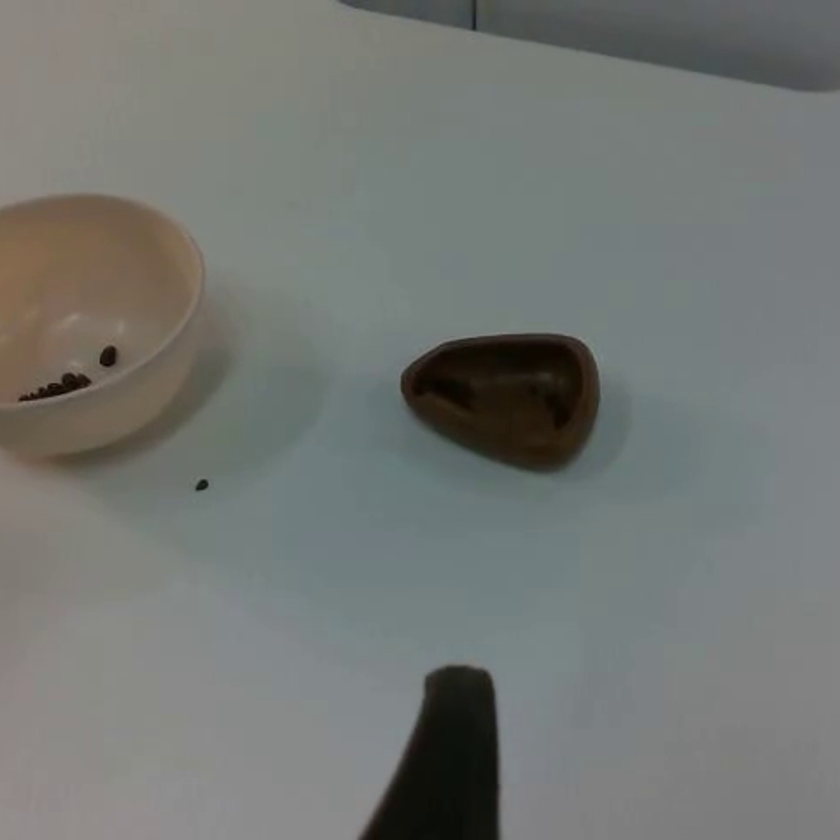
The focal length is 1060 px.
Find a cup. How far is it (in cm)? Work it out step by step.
Location: (503, 396)
Edges: (406, 402), (599, 402)
Apparent size = 599 - 406 = 193 px
Real size ≈ 9.1 cm
Distance = focal length * real size / apparent size = 1060 * 9.1 / 193 = 50.0 cm
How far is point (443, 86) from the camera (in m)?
0.72
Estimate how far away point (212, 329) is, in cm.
57.5
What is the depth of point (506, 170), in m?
0.66
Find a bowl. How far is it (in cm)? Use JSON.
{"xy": [46, 315], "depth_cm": 55.9}
